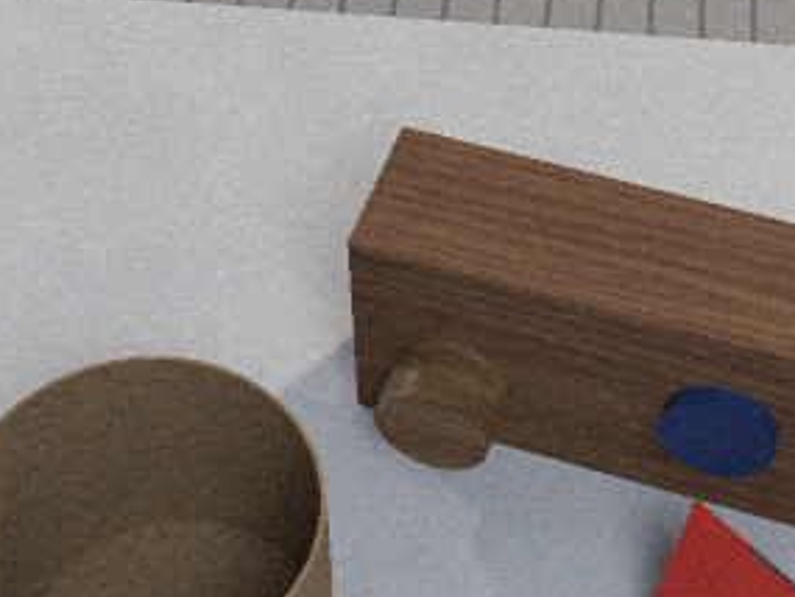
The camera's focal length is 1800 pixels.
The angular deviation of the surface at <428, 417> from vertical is 0°.
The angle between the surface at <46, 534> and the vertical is 3°.
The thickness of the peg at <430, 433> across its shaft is 4 cm.
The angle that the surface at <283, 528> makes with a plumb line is 4°.
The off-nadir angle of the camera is 38°.
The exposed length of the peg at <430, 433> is 2 cm.
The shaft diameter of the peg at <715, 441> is 3 cm.
